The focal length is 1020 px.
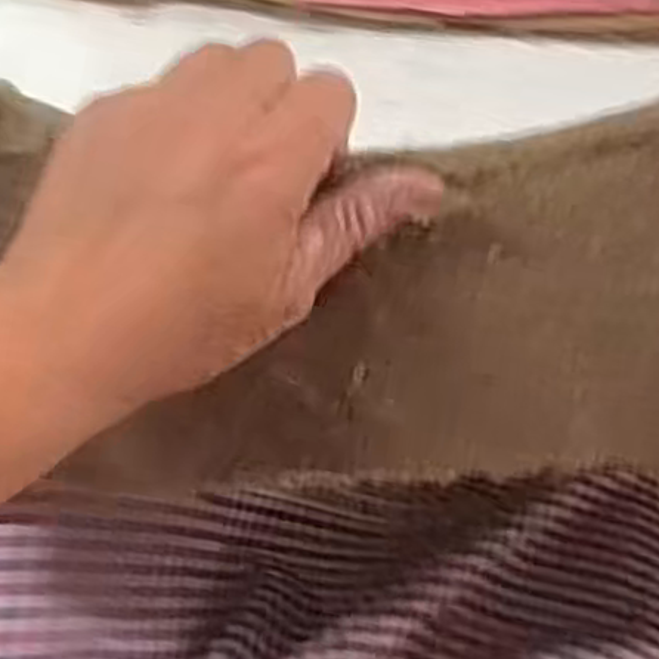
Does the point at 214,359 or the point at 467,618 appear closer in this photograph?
the point at 214,359

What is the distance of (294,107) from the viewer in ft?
0.962

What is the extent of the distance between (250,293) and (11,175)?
0.308ft

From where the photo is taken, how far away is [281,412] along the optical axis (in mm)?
340

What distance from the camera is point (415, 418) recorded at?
1.151 feet

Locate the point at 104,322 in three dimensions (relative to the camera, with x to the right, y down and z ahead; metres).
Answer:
(-0.061, -0.002, 0.271)

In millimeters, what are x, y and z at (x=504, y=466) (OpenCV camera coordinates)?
(58, 46, 362)

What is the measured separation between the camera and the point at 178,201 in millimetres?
277

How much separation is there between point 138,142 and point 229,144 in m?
0.027

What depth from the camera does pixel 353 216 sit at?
307 millimetres

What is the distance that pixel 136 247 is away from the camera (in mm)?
275

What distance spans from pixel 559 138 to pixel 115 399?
6.30 inches

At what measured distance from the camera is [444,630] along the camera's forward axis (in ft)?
1.857

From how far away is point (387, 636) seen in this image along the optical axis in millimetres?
499

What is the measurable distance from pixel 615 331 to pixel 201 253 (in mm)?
148

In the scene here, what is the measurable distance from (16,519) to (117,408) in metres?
0.154

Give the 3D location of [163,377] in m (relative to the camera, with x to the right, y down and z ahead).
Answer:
(-0.047, 0.014, 0.287)

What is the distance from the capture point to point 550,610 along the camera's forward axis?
557 mm

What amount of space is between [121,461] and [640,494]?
14.26 inches
